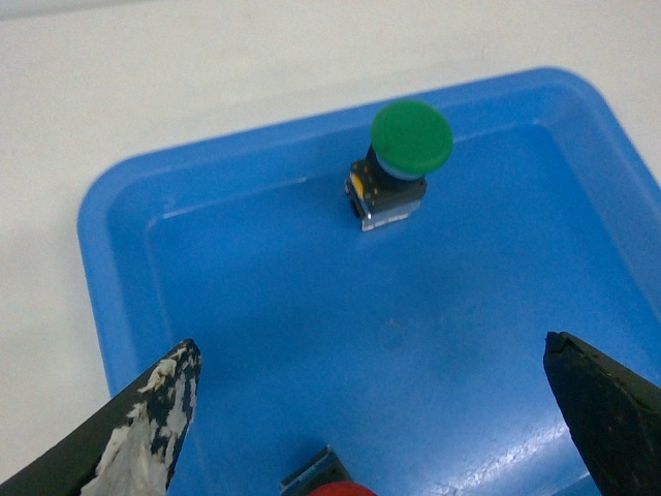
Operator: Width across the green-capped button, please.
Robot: 4cm
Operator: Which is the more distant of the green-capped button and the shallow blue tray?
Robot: the shallow blue tray
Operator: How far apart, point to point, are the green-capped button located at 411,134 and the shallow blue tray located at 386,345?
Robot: 11cm
